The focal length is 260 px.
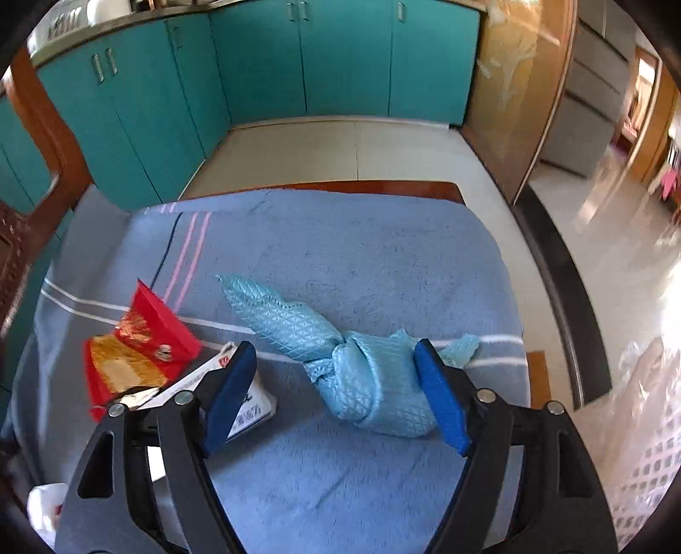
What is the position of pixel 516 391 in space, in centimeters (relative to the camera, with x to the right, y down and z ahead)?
(9.9, 6.4, 11.0)

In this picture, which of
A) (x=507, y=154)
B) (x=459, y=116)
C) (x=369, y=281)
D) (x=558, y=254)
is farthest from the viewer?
(x=459, y=116)

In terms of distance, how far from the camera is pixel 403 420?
97mm

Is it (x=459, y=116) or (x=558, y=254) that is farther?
(x=459, y=116)

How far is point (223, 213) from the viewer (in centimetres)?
19.0

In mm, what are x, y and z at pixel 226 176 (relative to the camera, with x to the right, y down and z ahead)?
(-467, -423, 978)

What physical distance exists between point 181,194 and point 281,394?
3.399 ft

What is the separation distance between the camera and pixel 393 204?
186 mm

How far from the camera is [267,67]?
3.076 ft

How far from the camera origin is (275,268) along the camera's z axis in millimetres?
163

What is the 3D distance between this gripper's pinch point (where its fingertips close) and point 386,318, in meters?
0.032

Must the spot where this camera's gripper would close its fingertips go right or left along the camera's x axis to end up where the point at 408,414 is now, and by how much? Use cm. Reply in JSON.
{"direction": "right", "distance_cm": 2.9}

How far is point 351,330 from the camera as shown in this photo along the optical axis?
140mm

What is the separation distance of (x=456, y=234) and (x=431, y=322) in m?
0.072

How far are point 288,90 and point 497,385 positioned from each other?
1.414 metres

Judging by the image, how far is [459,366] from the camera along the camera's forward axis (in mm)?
121

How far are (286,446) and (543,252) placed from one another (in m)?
0.986

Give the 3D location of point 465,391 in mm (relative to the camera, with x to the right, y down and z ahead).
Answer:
(43, 39, 74)

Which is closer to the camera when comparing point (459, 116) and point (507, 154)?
point (507, 154)

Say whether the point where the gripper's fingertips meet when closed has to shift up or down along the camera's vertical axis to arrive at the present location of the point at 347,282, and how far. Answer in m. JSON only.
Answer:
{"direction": "up", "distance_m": 0.033}

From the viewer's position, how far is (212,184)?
3.111 ft

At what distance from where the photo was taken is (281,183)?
36.71 inches

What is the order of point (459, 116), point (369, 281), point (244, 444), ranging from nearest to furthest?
1. point (244, 444)
2. point (369, 281)
3. point (459, 116)

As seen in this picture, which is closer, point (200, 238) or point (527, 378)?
point (527, 378)

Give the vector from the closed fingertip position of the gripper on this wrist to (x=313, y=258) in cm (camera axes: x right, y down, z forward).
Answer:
(-1.6, -4.8, 3.6)

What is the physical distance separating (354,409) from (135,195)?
869 mm

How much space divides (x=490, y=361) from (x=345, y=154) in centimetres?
107.2
